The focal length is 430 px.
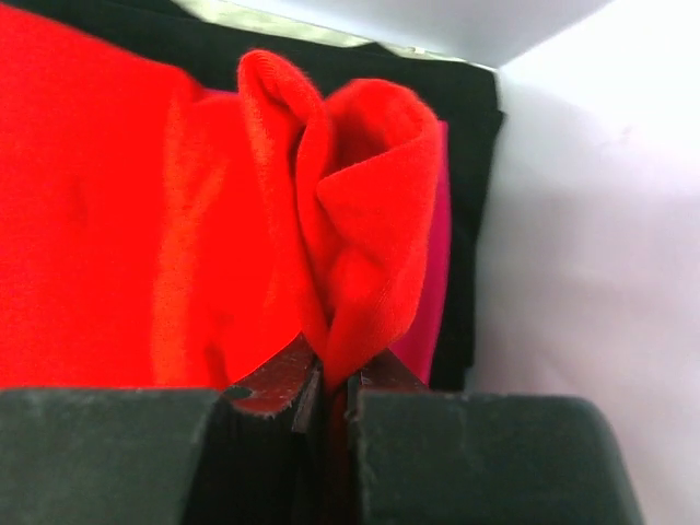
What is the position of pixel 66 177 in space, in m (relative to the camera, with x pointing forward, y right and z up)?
(0.175, -0.120, 0.034)

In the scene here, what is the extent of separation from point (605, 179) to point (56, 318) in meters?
0.241

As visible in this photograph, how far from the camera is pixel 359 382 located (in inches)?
3.20

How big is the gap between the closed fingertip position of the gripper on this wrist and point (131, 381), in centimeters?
9.8

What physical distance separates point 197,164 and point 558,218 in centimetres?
17.6

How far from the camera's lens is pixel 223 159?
18.6 centimetres

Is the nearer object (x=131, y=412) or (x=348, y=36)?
(x=131, y=412)

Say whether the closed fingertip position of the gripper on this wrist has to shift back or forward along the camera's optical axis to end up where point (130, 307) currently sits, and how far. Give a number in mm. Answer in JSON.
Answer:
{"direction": "forward", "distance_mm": 29}

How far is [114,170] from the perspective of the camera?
18.2cm

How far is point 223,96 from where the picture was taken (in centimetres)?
19.1

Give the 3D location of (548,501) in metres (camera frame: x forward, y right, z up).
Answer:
(0.029, 0.013, -0.016)

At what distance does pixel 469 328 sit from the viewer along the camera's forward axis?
0.901 ft

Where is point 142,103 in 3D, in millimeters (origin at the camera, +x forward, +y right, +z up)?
(187, -95, 69)

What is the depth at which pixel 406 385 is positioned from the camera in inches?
3.18

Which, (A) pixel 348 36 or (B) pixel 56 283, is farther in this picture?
(A) pixel 348 36

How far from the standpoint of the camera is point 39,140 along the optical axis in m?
0.173

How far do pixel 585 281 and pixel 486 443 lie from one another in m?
0.193

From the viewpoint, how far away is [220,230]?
183 mm

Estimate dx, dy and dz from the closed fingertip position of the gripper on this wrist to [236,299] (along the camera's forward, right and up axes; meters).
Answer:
(0.033, -0.046, 0.002)

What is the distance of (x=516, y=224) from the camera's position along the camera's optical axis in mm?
249

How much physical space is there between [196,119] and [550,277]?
18.7 cm

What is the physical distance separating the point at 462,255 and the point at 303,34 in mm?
155

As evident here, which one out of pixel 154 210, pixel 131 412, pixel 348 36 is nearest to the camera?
pixel 131 412

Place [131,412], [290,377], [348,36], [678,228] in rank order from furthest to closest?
[348,36]
[678,228]
[290,377]
[131,412]

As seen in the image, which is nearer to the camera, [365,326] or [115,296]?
[365,326]

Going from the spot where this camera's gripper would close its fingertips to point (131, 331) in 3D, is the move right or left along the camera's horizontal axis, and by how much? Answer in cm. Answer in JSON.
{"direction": "left", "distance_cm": 8.9}

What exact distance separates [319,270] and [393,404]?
6.8 cm
